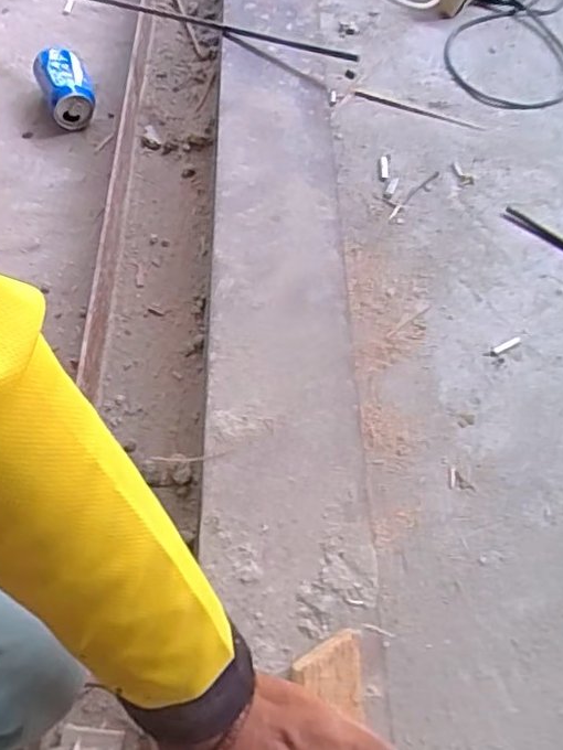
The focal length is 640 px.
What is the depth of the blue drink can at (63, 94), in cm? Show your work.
Endpoints: (47, 47), (82, 130)
Physical size: about 12.4 cm
Size in the image = sqrt((82 - 47)^2 + (130 - 47)^2) = 90 px
Distance = focal length * physical size / size in the image = 640 * 12.4 / 90 = 88.2 cm
